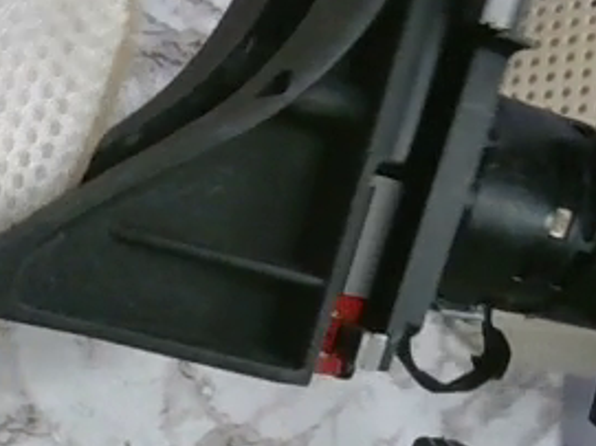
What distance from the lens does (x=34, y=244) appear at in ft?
0.652

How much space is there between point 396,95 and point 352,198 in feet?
0.077

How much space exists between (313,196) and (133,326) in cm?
5.1

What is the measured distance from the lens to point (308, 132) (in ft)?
0.719

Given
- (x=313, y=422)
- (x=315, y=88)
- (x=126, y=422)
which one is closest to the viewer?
(x=315, y=88)

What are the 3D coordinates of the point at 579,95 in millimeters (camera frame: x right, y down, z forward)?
(155, -69, 572)

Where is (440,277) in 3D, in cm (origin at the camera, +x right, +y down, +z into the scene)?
(3.5, 1.4, 24.6)

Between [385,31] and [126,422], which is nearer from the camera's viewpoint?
[385,31]

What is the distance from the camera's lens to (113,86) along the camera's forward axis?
20.7 centimetres

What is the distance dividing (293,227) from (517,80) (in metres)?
0.406

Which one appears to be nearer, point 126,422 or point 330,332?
point 330,332

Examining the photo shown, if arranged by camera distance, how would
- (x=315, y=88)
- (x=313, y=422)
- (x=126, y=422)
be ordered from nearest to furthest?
(x=315, y=88), (x=126, y=422), (x=313, y=422)

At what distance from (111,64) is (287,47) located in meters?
0.040

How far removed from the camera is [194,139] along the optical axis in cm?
20.8

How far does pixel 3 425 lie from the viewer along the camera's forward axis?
32.0 centimetres

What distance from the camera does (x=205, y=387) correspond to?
1.361 ft

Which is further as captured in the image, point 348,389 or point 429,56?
point 348,389

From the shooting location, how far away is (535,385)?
2.472 feet

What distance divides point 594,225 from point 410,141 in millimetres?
68

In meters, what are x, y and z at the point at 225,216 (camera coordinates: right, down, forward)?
(-0.017, -0.001, 0.215)

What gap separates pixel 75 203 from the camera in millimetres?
202

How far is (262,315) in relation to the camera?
0.736ft

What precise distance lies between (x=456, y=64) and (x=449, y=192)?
28mm
